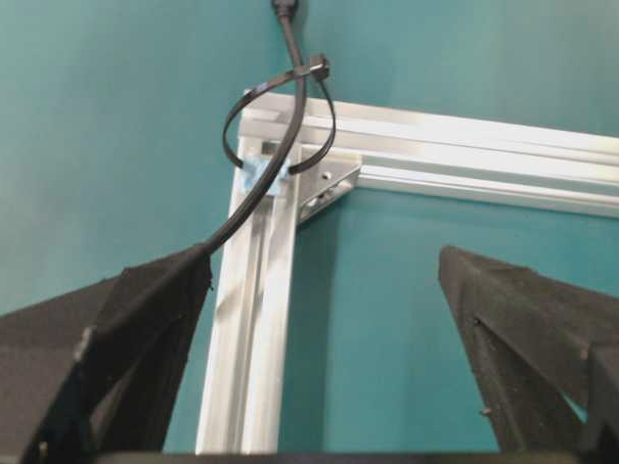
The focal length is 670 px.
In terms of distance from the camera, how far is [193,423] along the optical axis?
264mm

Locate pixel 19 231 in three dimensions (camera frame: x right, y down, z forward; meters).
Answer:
(-0.128, 0.000, 0.294)

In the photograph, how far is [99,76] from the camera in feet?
1.13

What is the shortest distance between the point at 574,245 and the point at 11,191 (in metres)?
0.27

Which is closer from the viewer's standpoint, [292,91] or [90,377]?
[90,377]

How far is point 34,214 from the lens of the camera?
0.30 metres

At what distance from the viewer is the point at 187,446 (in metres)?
0.26

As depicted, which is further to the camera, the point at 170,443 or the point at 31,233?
the point at 31,233

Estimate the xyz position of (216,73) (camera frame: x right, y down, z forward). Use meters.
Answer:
(-0.050, -0.085, 0.355)

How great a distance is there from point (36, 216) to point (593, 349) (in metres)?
0.27

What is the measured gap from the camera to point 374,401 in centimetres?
27.8

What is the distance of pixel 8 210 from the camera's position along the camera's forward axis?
0.979 ft

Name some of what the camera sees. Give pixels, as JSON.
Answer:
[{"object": "wire", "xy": [254, 193]}]

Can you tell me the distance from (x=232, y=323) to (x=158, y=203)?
3.31 inches

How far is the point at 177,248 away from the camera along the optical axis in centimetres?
30.0

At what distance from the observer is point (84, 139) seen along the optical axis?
1.059 ft

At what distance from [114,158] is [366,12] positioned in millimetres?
175
